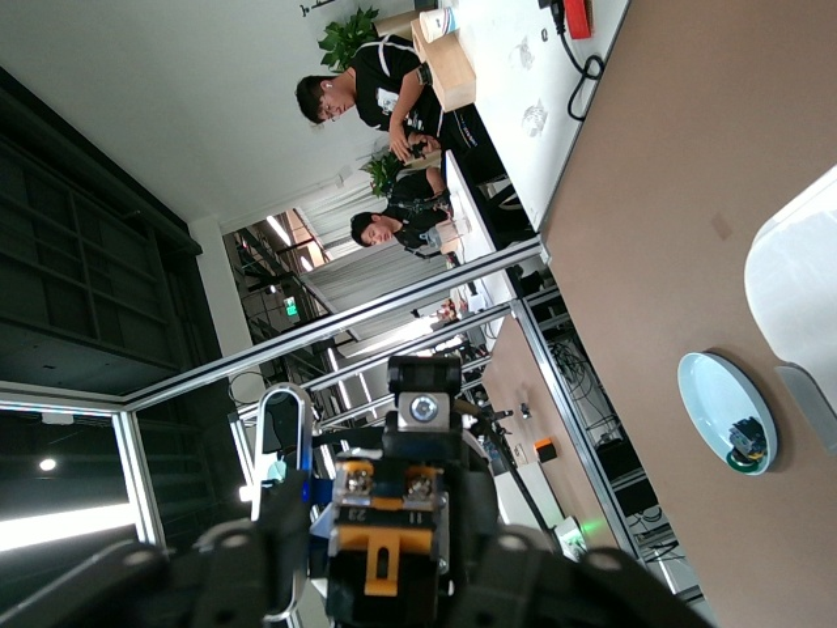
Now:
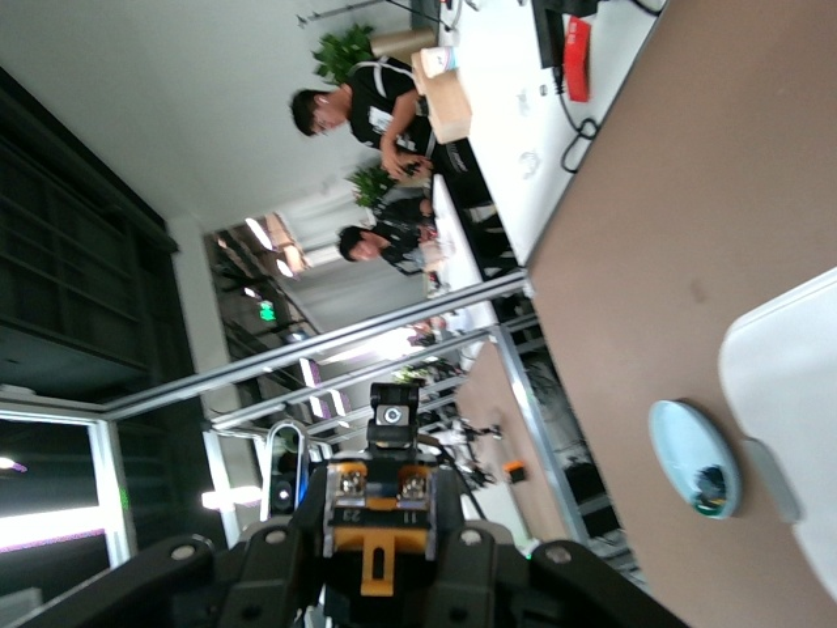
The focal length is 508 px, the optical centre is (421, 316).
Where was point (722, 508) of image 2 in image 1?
[760, 463]
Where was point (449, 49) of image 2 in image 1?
[447, 10]
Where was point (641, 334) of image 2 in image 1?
[663, 284]
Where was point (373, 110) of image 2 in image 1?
[381, 92]
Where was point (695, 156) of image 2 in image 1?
[709, 73]
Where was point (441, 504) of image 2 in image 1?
on the gripper
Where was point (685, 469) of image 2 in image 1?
[719, 424]
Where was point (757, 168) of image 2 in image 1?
[781, 71]
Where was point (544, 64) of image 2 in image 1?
[542, 3]
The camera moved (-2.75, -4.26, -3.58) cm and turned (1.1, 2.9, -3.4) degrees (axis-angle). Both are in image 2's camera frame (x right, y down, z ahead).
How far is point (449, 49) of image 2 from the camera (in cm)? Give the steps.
Match in image 1: (447, 10)
Lens distortion: small
With the camera's turn undone = (447, 10) rotated by (-1.1, -2.9, 3.4) degrees = (439, 25)
Disparity in y = 25 - 49 = -24 px
Pixels from centre = 25 - 316 = -291 px
Depth = (focal length × move down - pixels from centre × move ahead) / disparity = (508 × (-4.26) - (-291) × (-3.58)) / (-24) = (-2164.08 - 1041.78) / (-24) = -3205.86 / (-24) = 133.6 cm
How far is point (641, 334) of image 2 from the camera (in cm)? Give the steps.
Match in image 1: (663, 284)
Lens distortion: small
With the camera's turn undone = (663, 284) rotated by (-1.1, -2.9, 3.4) degrees = (633, 308)
Disparity in y = 308 - 334 = -26 px
Pixels from centre = 308 - 316 = -8 px
Depth = (focal length × move down - pixels from centre × move ahead) / disparity = (508 × (-4.26) - (-8) × (-3.58)) / (-26) = (-2164.08 - 28.64) / (-26) = -2192.72 / (-26) = 84.3 cm
